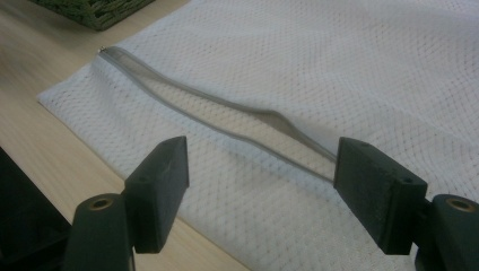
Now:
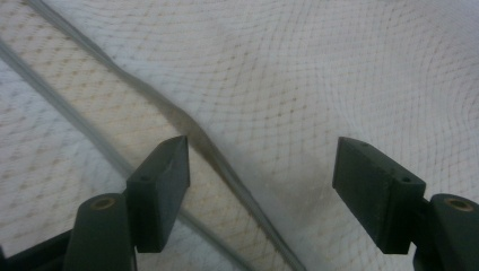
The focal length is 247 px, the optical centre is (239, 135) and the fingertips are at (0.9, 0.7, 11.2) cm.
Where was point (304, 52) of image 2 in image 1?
[325, 70]
